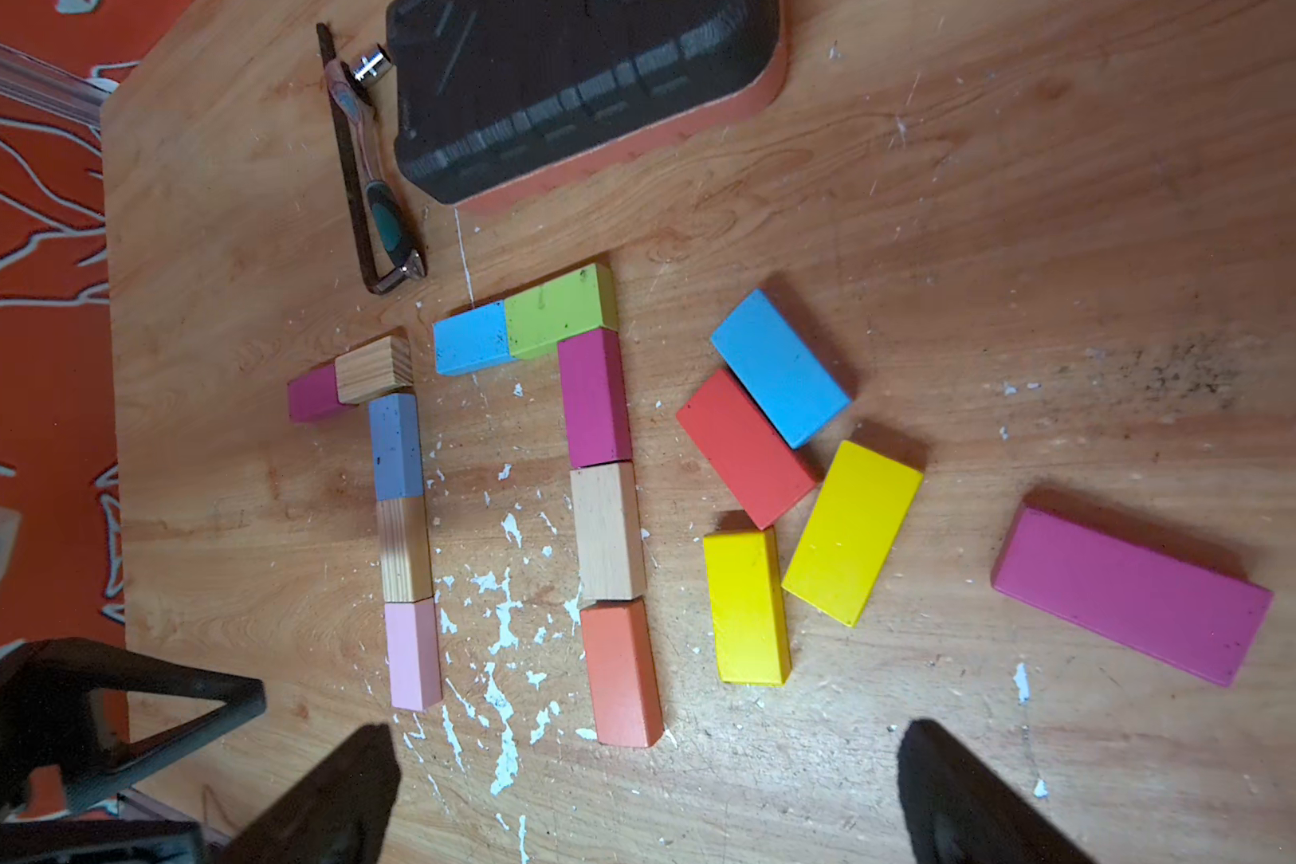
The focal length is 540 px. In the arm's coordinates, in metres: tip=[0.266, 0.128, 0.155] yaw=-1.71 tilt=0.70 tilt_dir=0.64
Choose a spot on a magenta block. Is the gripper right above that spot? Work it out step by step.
Magenta block: pixel (593, 398)
Where the gripper would land: (822, 593)
Offset right in the picture ≈ -0.108 m
Offset up in the picture ≈ 0.075 m
Picture right, in the arm's axes = (cos(yaw), sin(yaw)) = (cos(-1.71), sin(-1.71)) = (-0.139, -0.990)
Picture up, in the arm's axes = (-sin(yaw), cos(yaw)) = (0.990, -0.139)
Move = offset right · picture right + offset up · picture up = -0.108 · (-0.139, -0.990) + 0.075 · (0.990, -0.139) = (0.089, 0.096) m
Goal = tip + move = (0.266, 0.128) + (0.089, 0.096) = (0.355, 0.224) m
Length of the move = √(0.089² + 0.096²) = 0.131 m
Lined up (within 0.02 m)? 0.131 ≥ 0.02, so no
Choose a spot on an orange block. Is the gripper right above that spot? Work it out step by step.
Orange block: pixel (620, 672)
Where the gripper would land: (822, 593)
Offset right in the picture ≈ -0.094 m
Offset up in the picture ≈ -0.048 m
Picture right, in the arm's axes = (cos(yaw), sin(yaw)) = (cos(-1.71), sin(-1.71)) = (-0.139, -0.990)
Picture up, in the arm's axes = (-sin(yaw), cos(yaw)) = (0.990, -0.139)
Move = offset right · picture right + offset up · picture up = -0.094 · (-0.139, -0.990) + (-0.048) · (0.990, -0.139) = (-0.034, 0.100) m
Goal = tip + move = (0.266, 0.128) + (-0.034, 0.100) = (0.232, 0.228) m
Length of the move = √((-0.034)² + 0.100²) = 0.106 m
Lined up (within 0.02 m)? 0.106 ≥ 0.02, so no
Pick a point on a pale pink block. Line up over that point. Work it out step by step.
Pale pink block: pixel (414, 655)
Where the gripper would land: (822, 593)
Offset right in the picture ≈ -0.240 m
Offset up in the picture ≈ -0.066 m
Picture right, in the arm's axes = (cos(yaw), sin(yaw)) = (cos(-1.71), sin(-1.71)) = (-0.139, -0.990)
Picture up, in the arm's axes = (-sin(yaw), cos(yaw)) = (0.990, -0.139)
Move = offset right · picture right + offset up · picture up = -0.240 · (-0.139, -0.990) + (-0.066) · (0.990, -0.139) = (-0.032, 0.247) m
Goal = tip + move = (0.266, 0.128) + (-0.032, 0.247) = (0.234, 0.375) m
Length of the move = √((-0.032)² + 0.247²) = 0.249 m
Lined up before the move (within 0.02 m)? 0.249 ≥ 0.02, so no
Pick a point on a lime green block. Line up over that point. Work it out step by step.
Lime green block: pixel (563, 308)
Where the gripper would land: (822, 593)
Offset right in the picture ≈ -0.127 m
Offset up in the picture ≈ 0.118 m
Picture right, in the arm's axes = (cos(yaw), sin(yaw)) = (cos(-1.71), sin(-1.71)) = (-0.139, -0.990)
Picture up, in the arm's axes = (-sin(yaw), cos(yaw)) = (0.990, -0.139)
Move = offset right · picture right + offset up · picture up = -0.127 · (-0.139, -0.990) + 0.118 · (0.990, -0.139) = (0.134, 0.109) m
Goal = tip + move = (0.266, 0.128) + (0.134, 0.109) = (0.400, 0.237) m
Length of the move = √(0.134² + 0.109²) = 0.173 m
Lined up before the move (within 0.02 m)? 0.173 ≥ 0.02, so no
